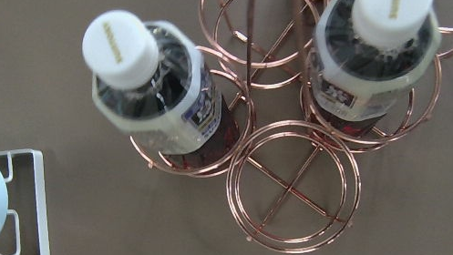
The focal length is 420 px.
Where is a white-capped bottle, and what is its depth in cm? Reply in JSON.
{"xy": [376, 30], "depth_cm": 20.6}
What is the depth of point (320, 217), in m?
0.375
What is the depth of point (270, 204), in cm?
37.9
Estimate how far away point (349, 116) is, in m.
0.278
